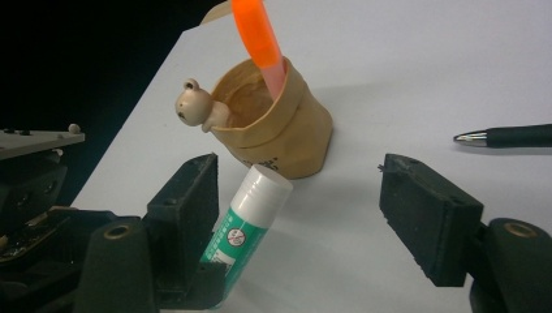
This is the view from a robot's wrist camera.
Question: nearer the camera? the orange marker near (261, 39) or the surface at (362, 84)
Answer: Measured from the camera, the closer of the orange marker near (261, 39) and the surface at (362, 84) is the orange marker near (261, 39).

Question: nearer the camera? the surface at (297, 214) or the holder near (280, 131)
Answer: Measured from the camera, the closer of the surface at (297, 214) and the holder near (280, 131) is the holder near (280, 131).

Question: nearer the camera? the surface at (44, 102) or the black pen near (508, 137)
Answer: Measured from the camera, the closer of the surface at (44, 102) and the black pen near (508, 137) is the black pen near (508, 137).

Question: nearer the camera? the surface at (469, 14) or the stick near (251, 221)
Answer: Measured from the camera, the closer of the surface at (469, 14) and the stick near (251, 221) is the stick near (251, 221).

